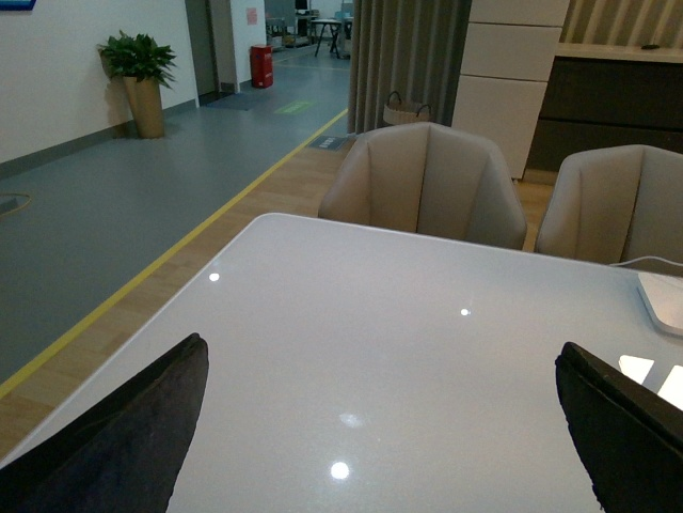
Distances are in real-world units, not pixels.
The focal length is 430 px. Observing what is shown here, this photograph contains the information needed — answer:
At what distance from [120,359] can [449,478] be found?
1.375ft

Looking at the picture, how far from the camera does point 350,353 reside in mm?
573

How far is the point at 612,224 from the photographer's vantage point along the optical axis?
841mm

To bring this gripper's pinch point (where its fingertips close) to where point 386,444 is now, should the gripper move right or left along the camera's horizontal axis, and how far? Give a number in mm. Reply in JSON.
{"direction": "right", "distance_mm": 40}

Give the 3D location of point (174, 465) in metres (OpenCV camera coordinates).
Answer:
(-0.034, 0.041, 0.086)

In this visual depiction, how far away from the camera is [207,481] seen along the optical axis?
16.26 inches

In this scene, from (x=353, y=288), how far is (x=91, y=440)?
643 mm

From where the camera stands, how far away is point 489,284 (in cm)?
74.1

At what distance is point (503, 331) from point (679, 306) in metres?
0.30

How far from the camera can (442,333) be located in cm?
61.3

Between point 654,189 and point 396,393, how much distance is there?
2.258ft

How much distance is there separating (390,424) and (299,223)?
515 millimetres

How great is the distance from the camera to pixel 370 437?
45.9cm

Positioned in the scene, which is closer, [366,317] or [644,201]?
[366,317]

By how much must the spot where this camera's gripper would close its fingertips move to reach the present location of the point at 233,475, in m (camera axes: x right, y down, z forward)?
(-0.116, 0.188, 0.317)

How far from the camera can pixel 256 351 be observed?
0.57 metres

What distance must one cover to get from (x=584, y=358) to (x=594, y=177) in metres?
0.88

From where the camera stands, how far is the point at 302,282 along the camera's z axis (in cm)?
71.1

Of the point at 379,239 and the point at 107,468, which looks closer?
the point at 107,468

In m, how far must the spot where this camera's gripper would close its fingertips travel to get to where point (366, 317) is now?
0.54

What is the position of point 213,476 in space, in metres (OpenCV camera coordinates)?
(-0.125, 0.210, 0.417)

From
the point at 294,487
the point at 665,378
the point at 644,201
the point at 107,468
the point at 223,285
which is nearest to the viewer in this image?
the point at 107,468

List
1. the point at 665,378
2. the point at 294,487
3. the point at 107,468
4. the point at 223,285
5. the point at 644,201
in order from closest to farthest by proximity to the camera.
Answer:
1. the point at 107,468
2. the point at 294,487
3. the point at 665,378
4. the point at 223,285
5. the point at 644,201

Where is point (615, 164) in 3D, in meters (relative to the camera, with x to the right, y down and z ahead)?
(0.535, -0.192, 0.824)

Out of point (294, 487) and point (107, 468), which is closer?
point (107, 468)

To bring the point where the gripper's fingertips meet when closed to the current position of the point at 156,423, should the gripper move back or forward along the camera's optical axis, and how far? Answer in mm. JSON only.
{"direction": "back", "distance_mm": 25}

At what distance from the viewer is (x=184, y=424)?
0.284 ft
